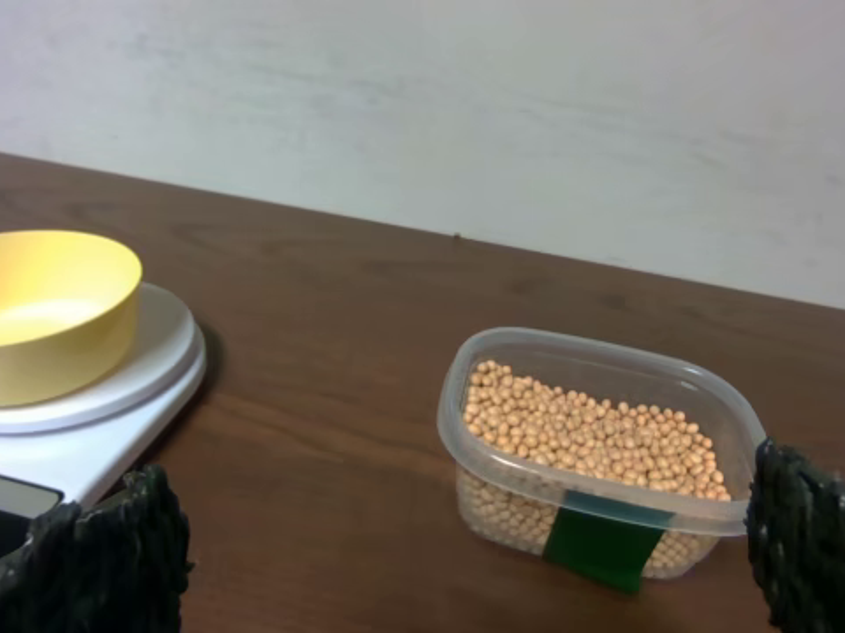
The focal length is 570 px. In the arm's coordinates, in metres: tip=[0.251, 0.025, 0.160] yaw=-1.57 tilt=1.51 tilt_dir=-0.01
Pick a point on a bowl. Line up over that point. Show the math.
Bowl: at (11, 299)
Spot straight below the gripper: below the picture
Gap right in the picture ≈ -0.244 m
Gap up in the picture ≈ 0.223 m
Picture right, in the arm's axes = (cos(yaw), sin(yaw)) = (cos(-1.57), sin(-1.57)) = (0.001, -1.000)
Picture up, in the arm's axes = (-sin(yaw), cos(yaw)) = (1.000, 0.001)
Move = gap right * picture right + gap up * picture up = -0.244 * (0.001, -1.000) + 0.223 * (1.000, 0.001) = (0.223, 0.244) m
Target = tip + move = (0.251, 0.025) + (0.223, 0.244) = (0.474, 0.269) m
Distance to move = sqrt(0.223^2 + 0.244^2) = 0.331 m
Lined up already (within 0.02 m)? 0.331 >= 0.02, so no
